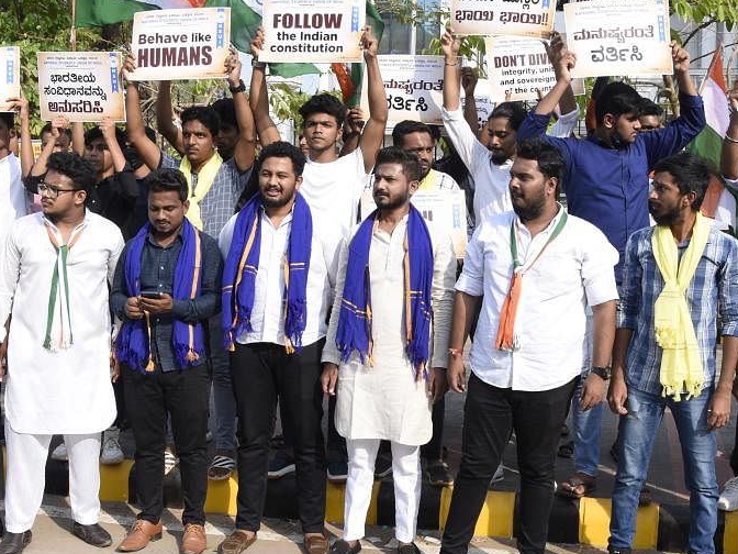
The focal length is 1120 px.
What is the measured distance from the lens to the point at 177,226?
18.1ft

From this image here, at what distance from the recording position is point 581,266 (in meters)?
5.03

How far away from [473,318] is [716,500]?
4.49ft

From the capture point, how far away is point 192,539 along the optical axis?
18.2ft

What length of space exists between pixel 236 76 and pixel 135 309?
1.61 m

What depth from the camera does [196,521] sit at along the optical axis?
5.67 metres

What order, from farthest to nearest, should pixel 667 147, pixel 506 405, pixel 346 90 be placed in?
1. pixel 346 90
2. pixel 667 147
3. pixel 506 405

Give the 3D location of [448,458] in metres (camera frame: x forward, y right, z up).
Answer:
(7.16, 0.51, -1.16)

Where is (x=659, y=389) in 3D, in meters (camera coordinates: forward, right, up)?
(4.98, 1.29, -0.50)

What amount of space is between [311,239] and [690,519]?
2.28 metres

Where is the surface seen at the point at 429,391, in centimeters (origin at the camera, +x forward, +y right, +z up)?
(534, 29, -55)

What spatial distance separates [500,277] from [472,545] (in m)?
1.55

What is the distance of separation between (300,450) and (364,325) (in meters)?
0.76

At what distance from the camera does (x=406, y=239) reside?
5.28 metres

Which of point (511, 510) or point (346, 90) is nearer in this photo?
point (511, 510)

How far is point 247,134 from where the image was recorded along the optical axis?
632 cm

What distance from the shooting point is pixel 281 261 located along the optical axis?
549cm

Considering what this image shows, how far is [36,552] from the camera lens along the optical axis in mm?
5571

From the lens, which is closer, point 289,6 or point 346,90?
point 289,6

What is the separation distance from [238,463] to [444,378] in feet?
3.77

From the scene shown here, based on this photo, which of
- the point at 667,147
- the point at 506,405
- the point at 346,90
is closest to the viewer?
the point at 506,405

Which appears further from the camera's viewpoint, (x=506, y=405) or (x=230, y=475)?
(x=230, y=475)

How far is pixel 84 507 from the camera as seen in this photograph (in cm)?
570
